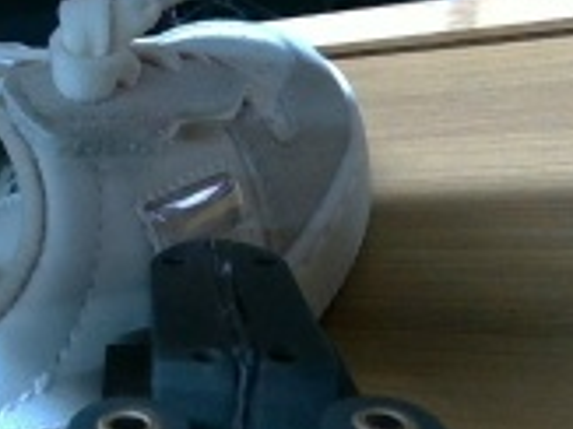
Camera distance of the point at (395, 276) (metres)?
0.157 metres

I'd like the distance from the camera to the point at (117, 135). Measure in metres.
0.118 metres

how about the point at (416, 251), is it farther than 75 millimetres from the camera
Yes

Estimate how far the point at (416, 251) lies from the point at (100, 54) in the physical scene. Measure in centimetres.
7.5 centimetres

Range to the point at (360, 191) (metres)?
0.151 metres

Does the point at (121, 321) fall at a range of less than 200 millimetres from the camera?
Yes

